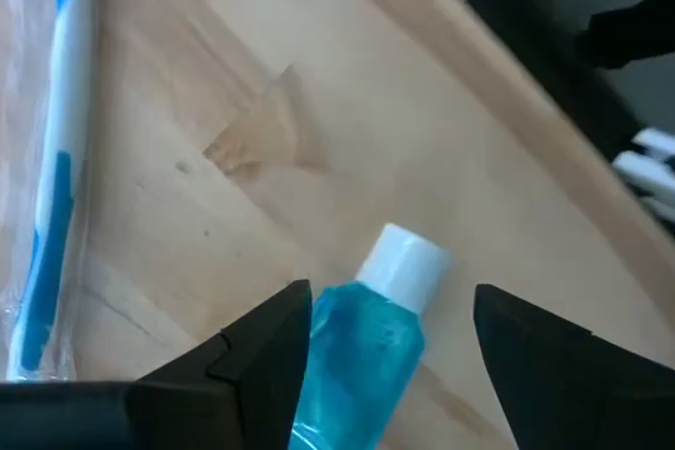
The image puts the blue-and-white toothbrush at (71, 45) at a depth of 108 mm.
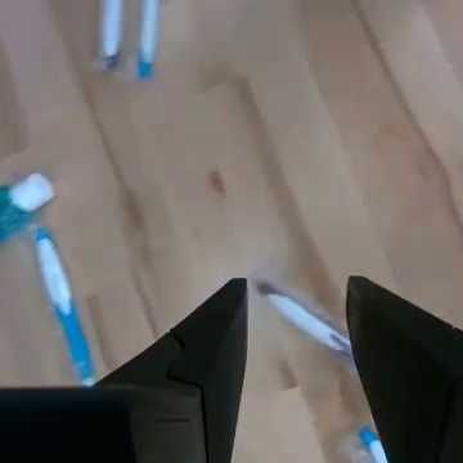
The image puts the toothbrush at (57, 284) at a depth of 315 mm.
